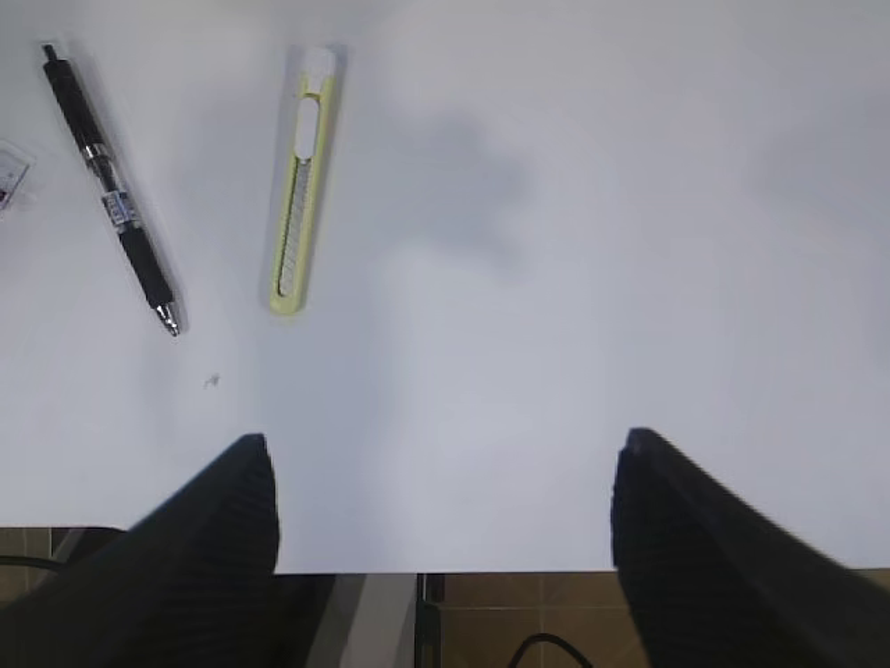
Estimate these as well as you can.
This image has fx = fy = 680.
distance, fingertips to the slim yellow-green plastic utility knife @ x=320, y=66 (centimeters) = 25
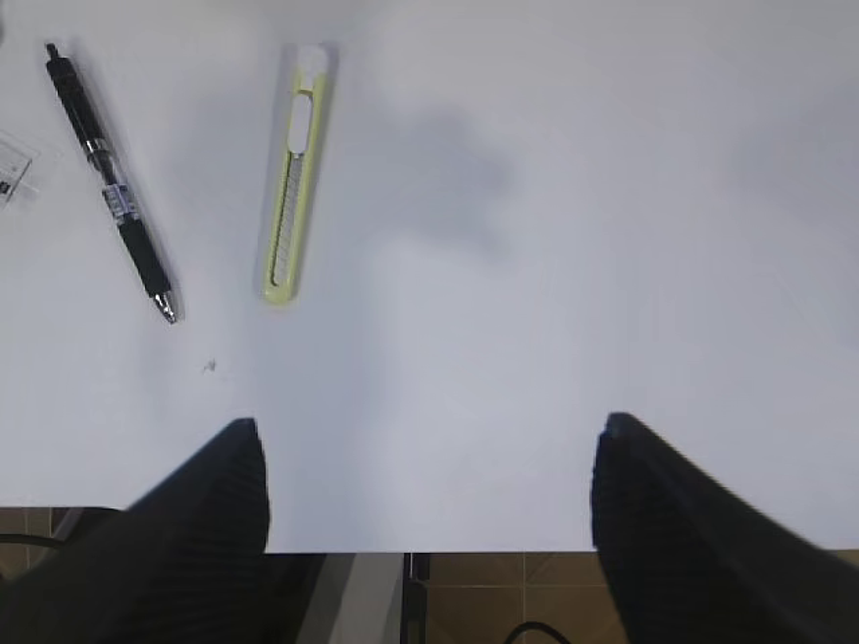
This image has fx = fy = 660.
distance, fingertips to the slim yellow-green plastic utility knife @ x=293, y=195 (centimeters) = 23
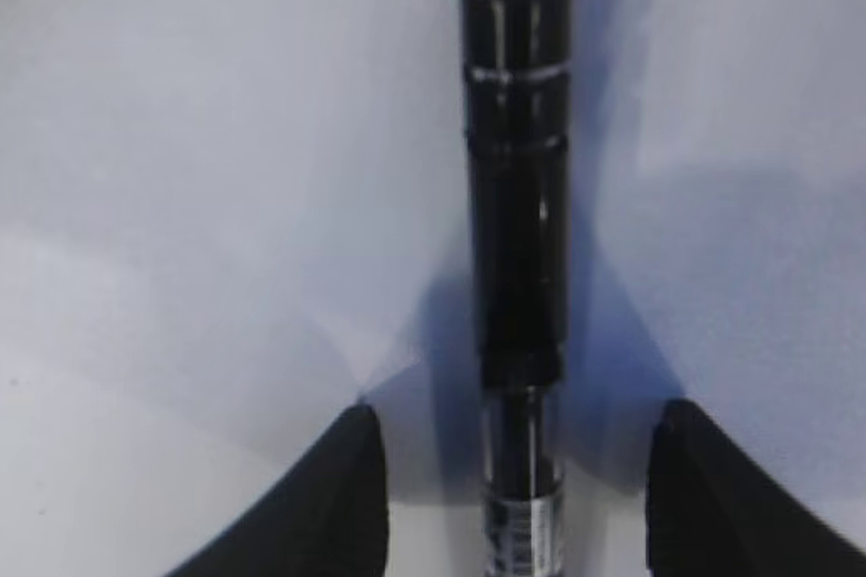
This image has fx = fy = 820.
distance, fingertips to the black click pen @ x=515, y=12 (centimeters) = 6
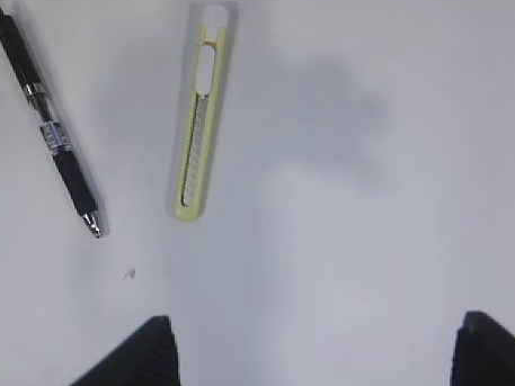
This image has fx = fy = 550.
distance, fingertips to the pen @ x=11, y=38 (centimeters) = 29
